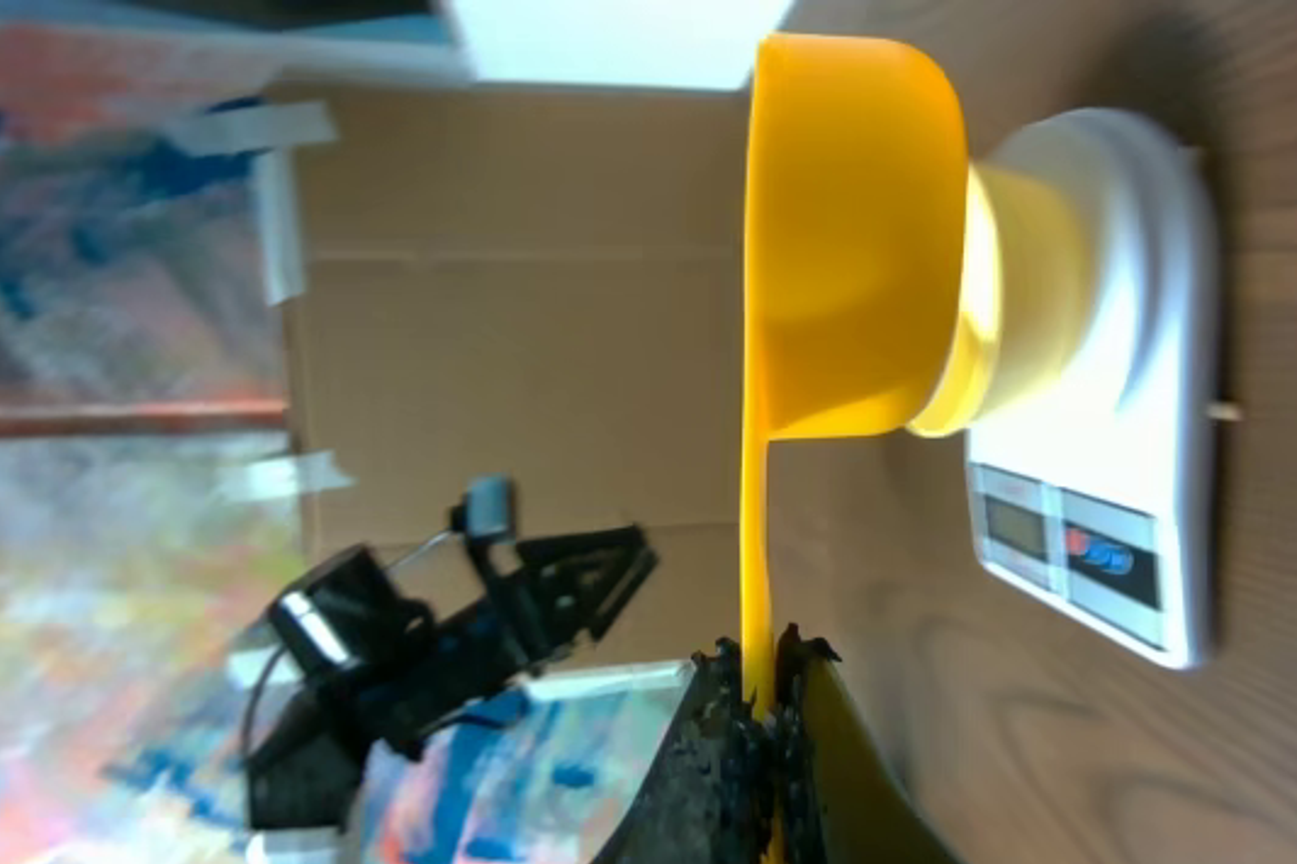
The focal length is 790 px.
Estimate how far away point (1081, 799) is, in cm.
38.3
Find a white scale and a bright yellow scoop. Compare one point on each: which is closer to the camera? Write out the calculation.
White scale: at (1086, 458), depth ≈ 33.1 cm
Bright yellow scoop: at (855, 203), depth ≈ 10.8 cm
Compare the depths: 10.8 < 33.1
Closer to the camera: bright yellow scoop
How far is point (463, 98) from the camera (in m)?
1.011
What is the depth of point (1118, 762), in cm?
35.5
